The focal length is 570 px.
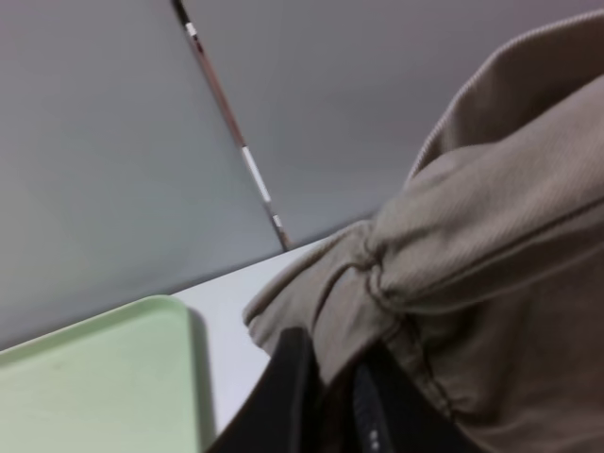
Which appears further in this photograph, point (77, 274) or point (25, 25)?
point (77, 274)

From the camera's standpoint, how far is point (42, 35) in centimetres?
30.3

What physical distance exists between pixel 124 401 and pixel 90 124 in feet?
0.579

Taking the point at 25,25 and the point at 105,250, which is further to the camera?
the point at 105,250

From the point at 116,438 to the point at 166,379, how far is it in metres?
0.044

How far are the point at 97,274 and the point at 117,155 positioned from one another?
0.100 m

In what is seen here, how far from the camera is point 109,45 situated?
312 millimetres

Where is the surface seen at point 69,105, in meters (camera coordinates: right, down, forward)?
(-0.133, -0.068, 0.333)

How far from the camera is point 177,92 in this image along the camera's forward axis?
337 millimetres

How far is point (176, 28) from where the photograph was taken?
30.9 centimetres

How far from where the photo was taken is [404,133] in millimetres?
382

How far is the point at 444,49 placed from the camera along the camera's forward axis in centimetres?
34.7

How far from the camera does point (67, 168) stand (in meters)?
0.358

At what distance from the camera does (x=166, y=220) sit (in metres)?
0.394

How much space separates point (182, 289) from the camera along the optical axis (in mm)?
439

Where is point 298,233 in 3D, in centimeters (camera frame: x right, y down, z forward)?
(-0.2, 0.7, 42.2)

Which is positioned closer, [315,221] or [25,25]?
[25,25]

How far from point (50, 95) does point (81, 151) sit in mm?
39

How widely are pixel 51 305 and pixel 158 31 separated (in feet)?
0.741

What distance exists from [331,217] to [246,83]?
0.125 meters

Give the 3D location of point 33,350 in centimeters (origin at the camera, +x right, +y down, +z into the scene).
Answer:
(-19.8, 9.4, 42.9)
